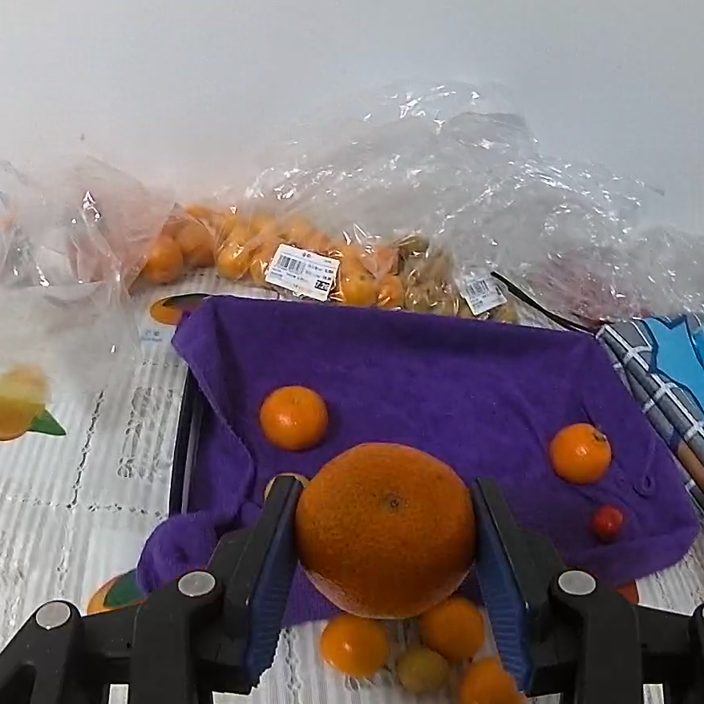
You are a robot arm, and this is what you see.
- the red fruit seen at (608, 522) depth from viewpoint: 280 mm.
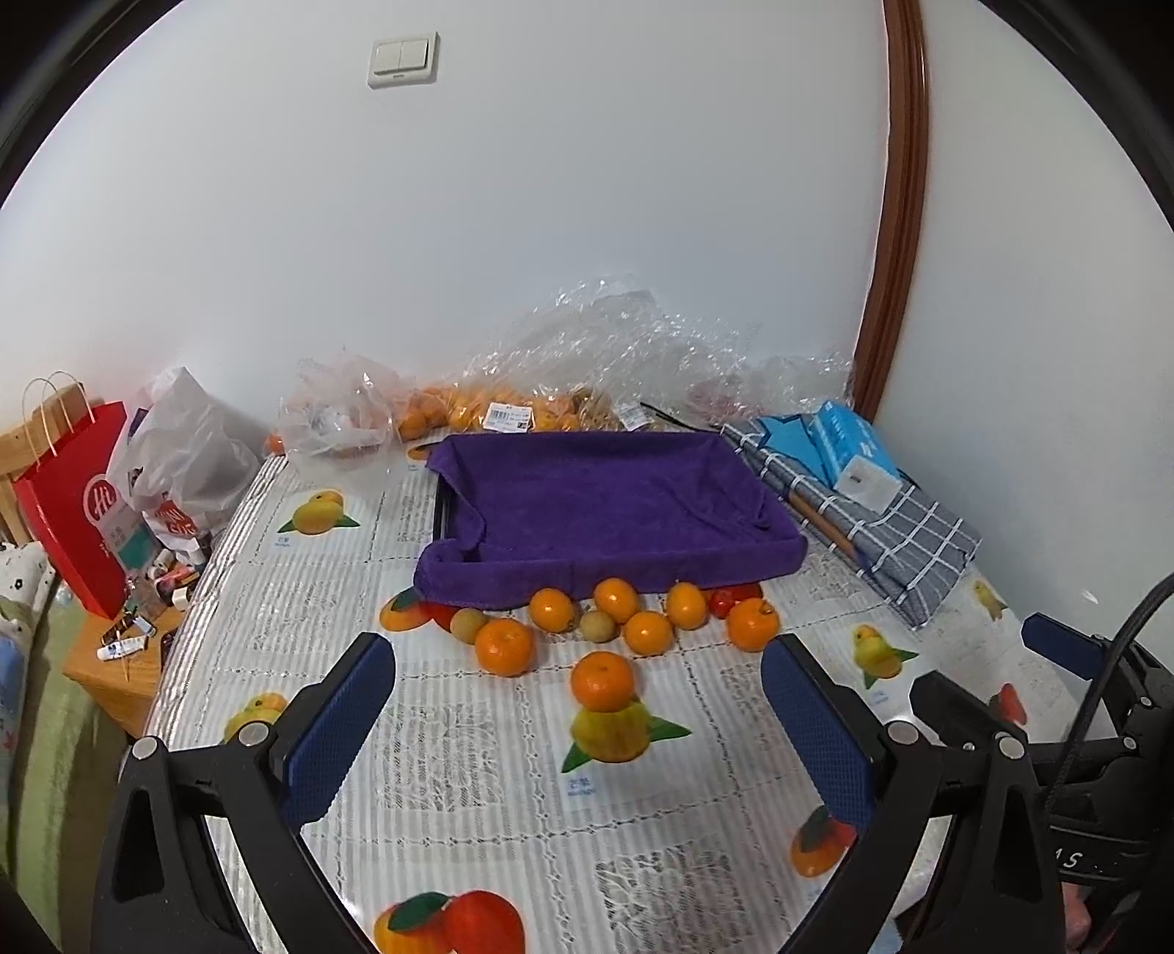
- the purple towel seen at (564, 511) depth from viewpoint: 438 mm.
